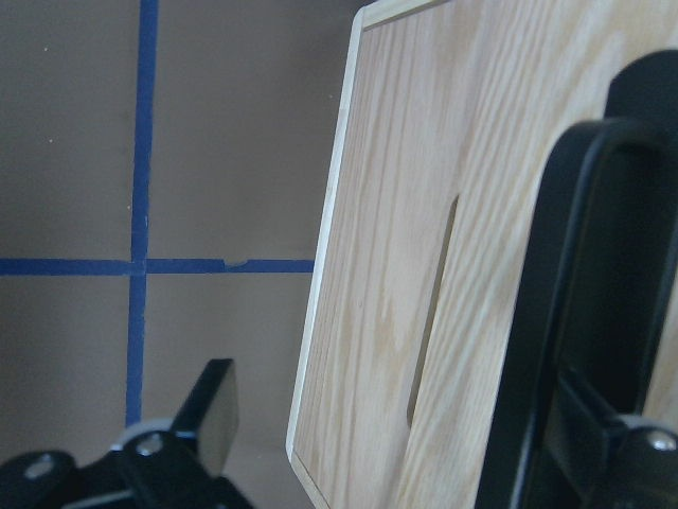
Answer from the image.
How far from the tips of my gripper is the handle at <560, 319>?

Close to 5.7 cm.

